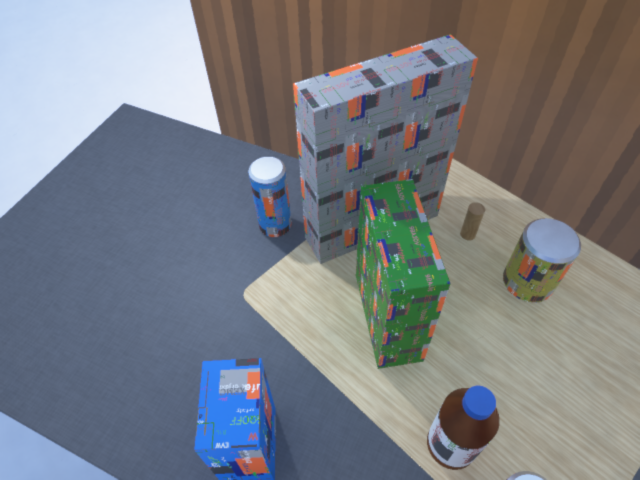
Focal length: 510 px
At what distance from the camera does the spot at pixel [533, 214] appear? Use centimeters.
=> approximately 83.7 centimeters
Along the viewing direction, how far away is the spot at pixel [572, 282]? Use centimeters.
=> approximately 75.8 centimeters
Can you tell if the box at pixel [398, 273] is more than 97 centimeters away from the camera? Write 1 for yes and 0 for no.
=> 0
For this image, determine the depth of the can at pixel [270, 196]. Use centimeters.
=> approximately 73.8 centimeters
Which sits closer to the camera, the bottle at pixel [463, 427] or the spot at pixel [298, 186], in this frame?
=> the bottle at pixel [463, 427]
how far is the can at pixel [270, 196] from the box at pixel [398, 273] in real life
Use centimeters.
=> approximately 27.2 centimeters
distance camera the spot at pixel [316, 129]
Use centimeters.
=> approximately 57.1 centimeters
